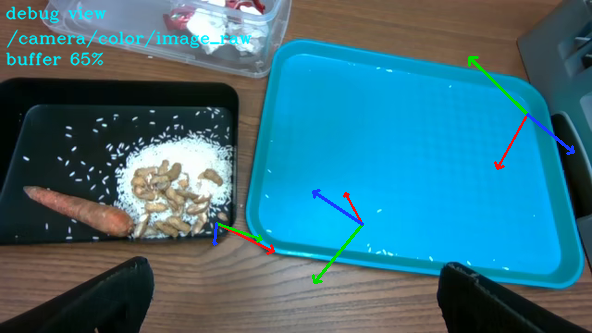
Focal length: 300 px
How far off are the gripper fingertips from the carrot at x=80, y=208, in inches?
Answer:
12.2
